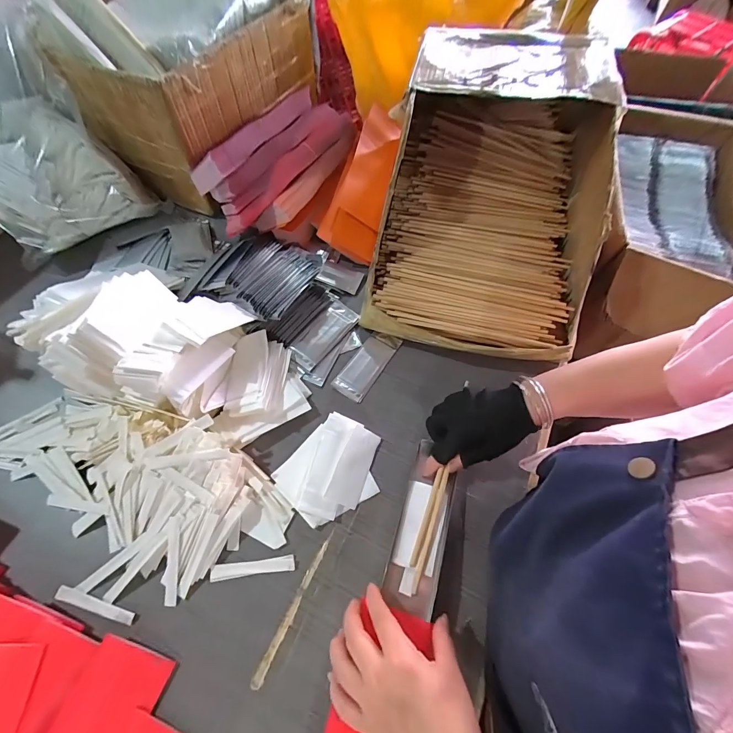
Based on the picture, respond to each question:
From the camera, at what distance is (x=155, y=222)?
2.049ft

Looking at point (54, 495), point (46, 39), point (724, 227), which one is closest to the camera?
point (54, 495)

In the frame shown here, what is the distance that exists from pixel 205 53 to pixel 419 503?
70.4cm

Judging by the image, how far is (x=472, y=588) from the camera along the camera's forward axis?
385 mm

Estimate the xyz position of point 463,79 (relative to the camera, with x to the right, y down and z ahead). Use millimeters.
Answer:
(134, -396, 479)

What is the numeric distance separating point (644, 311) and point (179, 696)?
80.5 centimetres

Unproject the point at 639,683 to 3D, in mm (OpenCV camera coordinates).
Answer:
(135, 157, 172)

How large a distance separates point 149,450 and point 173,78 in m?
0.507

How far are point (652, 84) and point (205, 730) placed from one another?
1.639 meters

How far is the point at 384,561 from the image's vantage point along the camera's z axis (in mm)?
398

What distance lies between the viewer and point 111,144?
59.3 centimetres

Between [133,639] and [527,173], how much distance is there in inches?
32.42

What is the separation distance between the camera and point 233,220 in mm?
574

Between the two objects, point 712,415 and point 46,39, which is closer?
point 712,415

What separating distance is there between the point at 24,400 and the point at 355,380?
1.503 ft

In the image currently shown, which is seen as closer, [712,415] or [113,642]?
[712,415]

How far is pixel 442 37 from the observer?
20.95 inches

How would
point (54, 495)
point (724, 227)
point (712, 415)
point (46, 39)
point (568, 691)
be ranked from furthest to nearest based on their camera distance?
point (724, 227), point (46, 39), point (54, 495), point (712, 415), point (568, 691)

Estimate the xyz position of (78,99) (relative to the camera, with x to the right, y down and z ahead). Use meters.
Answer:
(-0.448, -0.415, 0.540)

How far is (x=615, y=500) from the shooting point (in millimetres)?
235

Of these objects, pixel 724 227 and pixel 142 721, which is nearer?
pixel 142 721

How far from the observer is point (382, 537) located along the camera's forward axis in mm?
410

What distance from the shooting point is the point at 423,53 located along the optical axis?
1.653 feet
